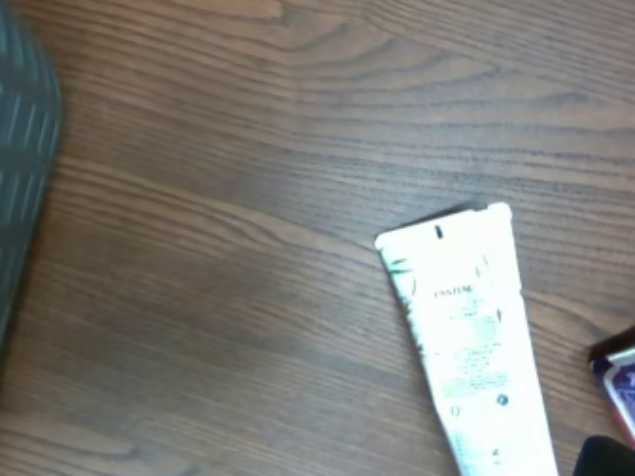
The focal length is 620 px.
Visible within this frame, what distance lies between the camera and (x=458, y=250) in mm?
352

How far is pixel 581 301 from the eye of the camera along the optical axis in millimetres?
388

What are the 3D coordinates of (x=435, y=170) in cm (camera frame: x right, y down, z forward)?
(6.9, -4.0, 37.8)

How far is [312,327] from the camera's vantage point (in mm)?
376

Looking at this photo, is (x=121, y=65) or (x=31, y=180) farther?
(x=121, y=65)

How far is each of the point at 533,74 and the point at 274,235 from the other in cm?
17.9

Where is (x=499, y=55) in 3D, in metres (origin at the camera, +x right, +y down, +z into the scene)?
(0.105, -0.107, 0.378)

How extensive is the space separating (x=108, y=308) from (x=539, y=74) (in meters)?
0.293

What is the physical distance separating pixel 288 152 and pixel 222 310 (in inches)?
4.10

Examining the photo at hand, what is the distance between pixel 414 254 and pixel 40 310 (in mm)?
230

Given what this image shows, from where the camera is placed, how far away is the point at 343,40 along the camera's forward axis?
0.371m

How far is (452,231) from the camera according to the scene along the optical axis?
0.354 m

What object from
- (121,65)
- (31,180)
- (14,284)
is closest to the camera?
(31,180)

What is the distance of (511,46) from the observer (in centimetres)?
37.9

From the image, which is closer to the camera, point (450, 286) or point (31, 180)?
point (31, 180)

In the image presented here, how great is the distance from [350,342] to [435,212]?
9.3 centimetres

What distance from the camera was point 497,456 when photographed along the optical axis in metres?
0.345

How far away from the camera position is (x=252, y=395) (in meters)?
0.375

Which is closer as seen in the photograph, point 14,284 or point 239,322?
point 14,284

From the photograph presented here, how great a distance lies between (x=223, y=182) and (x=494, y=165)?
0.161 m

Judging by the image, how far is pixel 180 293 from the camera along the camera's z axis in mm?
369

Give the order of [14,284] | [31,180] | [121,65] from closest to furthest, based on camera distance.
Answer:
[31,180]
[14,284]
[121,65]

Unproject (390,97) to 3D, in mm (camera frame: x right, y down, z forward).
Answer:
(42, -83, 374)
